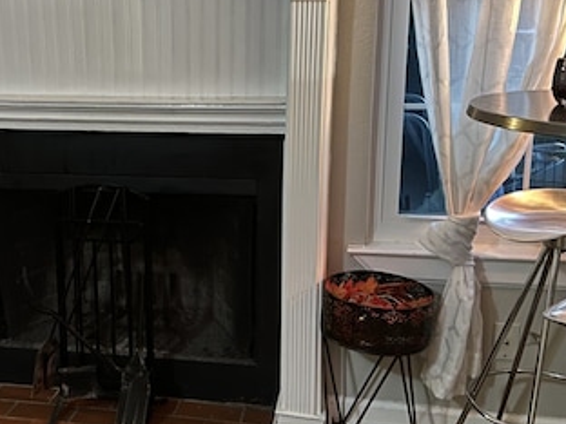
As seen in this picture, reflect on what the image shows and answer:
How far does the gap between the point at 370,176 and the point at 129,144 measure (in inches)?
29.7

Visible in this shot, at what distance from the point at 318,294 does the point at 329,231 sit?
0.21 meters

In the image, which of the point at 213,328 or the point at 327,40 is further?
the point at 213,328

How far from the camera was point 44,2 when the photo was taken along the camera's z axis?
2497 millimetres

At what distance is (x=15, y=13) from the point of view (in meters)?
2.52

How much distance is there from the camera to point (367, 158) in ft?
8.26

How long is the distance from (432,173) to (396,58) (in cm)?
37

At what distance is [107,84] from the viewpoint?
8.37 feet

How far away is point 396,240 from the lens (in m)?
2.61

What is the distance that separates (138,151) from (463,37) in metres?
1.02

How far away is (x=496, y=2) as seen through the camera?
7.33 ft

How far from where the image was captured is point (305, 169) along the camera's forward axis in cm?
240

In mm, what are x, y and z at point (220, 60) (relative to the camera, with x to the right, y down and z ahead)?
(-191, -458, 2494)

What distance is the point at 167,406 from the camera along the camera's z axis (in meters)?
2.77

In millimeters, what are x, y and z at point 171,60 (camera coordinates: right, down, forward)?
(-342, -464, 2510)

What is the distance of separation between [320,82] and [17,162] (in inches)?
40.8

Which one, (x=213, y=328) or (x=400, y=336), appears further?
(x=213, y=328)

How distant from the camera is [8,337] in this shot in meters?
2.88

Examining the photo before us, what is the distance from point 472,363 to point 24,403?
4.81 feet

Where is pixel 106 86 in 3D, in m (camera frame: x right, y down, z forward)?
(-0.55, -0.40, 2.55)
